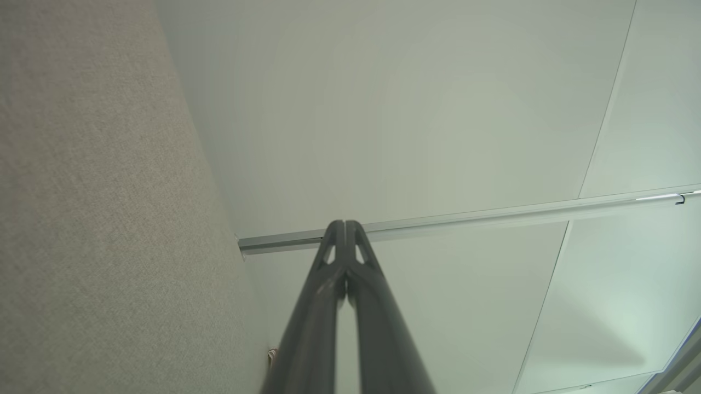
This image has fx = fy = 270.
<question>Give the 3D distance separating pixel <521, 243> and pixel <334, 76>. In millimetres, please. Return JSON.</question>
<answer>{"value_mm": 746}</answer>
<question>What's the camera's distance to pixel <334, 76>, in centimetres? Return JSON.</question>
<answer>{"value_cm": 56.4}</answer>
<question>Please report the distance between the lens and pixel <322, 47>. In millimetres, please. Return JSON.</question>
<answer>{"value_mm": 536}</answer>
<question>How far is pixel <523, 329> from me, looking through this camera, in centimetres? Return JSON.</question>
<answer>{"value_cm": 104.2}</answer>
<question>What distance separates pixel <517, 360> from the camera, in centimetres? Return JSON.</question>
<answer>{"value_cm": 114.0}</answer>
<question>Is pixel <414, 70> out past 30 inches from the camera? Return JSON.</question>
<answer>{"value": false}</answer>
